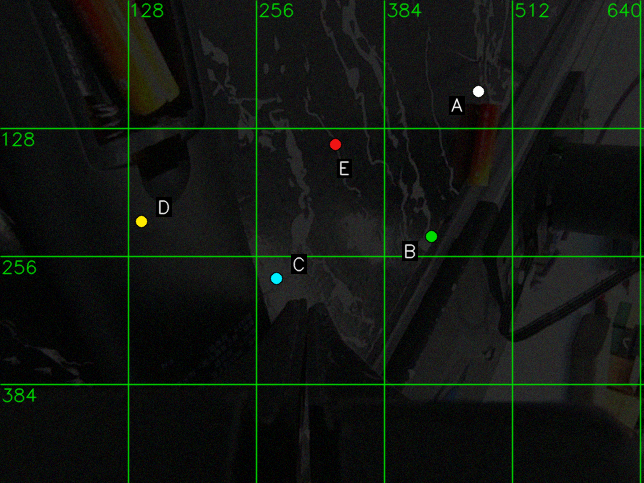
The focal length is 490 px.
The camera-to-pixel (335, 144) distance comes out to 17.0 centimeters.
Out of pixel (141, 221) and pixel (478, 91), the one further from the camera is pixel (478, 91).
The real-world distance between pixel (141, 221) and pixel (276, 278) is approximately 6.8 centimeters.
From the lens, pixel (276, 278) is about 15.7 centimeters away.
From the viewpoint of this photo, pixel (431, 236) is 24.2 centimeters away.
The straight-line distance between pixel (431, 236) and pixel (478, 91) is 8.3 centimeters.
